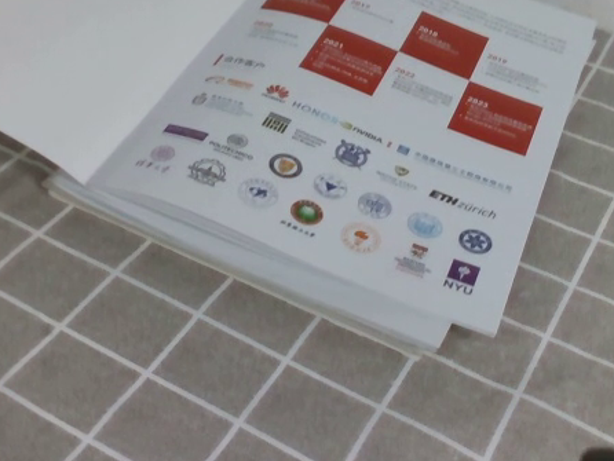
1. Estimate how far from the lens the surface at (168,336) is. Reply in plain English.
About 38.4 cm from the camera.
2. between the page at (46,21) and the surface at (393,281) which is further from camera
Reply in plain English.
The page at (46,21) is the more distant one.
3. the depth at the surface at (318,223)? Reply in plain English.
Approximately 41.8 cm.
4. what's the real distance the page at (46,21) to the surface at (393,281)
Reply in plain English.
Roughly 24.9 cm.
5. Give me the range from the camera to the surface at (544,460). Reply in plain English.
Estimated at 35.4 cm.
